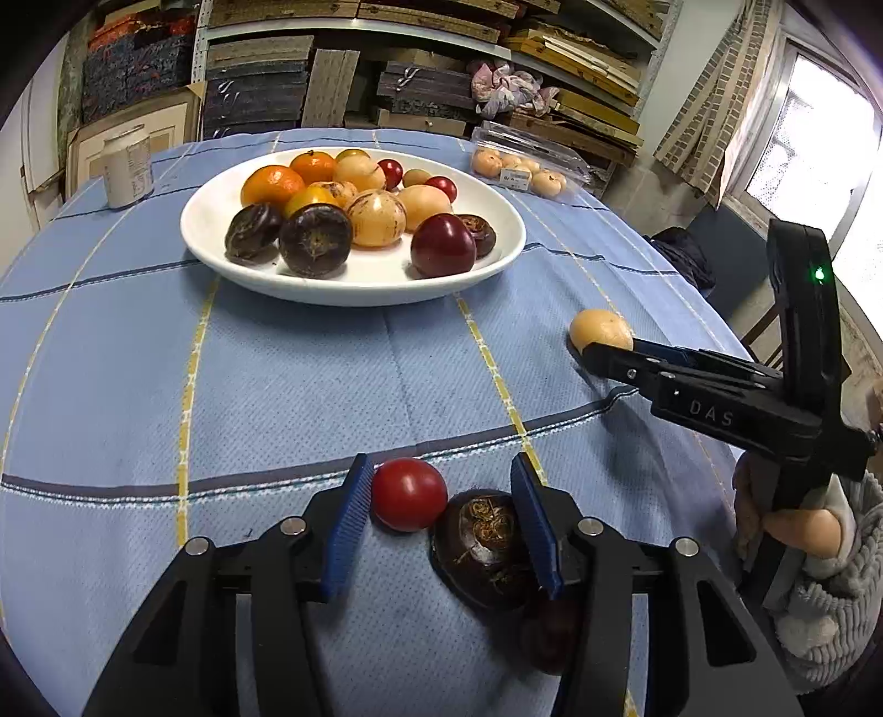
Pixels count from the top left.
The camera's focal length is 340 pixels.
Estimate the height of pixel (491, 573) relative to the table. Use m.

0.022

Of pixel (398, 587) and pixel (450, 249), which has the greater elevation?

pixel (450, 249)

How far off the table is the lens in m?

0.131

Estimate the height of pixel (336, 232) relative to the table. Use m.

0.036

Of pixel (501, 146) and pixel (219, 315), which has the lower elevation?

pixel (219, 315)

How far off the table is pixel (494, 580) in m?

0.022

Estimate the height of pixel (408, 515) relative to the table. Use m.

0.017

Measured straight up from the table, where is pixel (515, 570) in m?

0.024

